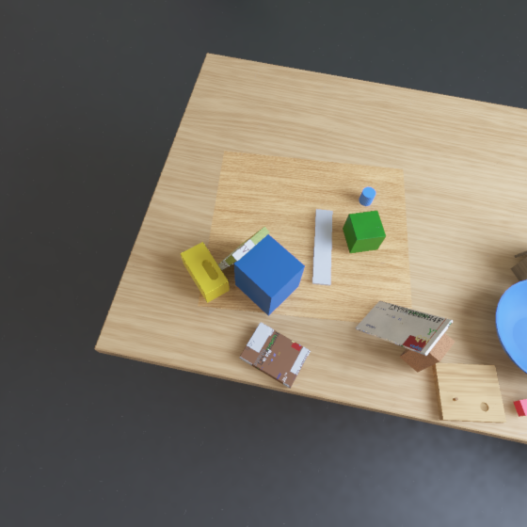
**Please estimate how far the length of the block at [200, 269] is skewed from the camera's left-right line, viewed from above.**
Around 58 deg.

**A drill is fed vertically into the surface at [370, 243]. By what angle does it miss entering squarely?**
Around 90 deg.

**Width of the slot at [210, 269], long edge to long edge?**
Around 15mm.

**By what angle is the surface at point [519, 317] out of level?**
Around 6 deg.

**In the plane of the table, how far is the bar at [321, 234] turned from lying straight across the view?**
Around 85 deg.

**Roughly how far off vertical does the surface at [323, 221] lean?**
Around 90 deg.

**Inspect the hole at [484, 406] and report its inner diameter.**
Around 14mm.

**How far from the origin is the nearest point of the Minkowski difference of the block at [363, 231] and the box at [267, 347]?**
Around 208mm.

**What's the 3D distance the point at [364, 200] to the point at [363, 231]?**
Around 102mm.

